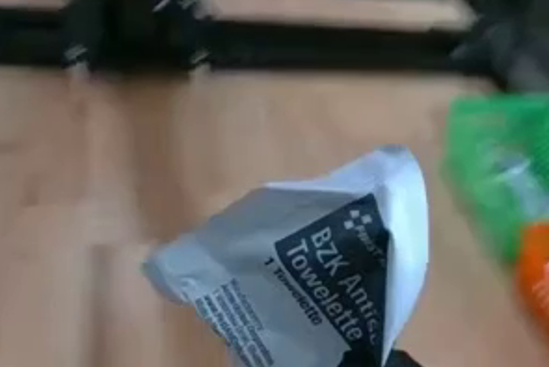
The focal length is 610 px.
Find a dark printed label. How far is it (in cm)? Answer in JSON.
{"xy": [334, 254], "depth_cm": 11.1}
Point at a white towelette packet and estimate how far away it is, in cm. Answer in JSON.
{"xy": [296, 271], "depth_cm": 11.4}
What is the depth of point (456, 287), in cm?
44.8
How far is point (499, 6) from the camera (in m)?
2.04
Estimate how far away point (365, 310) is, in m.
0.11
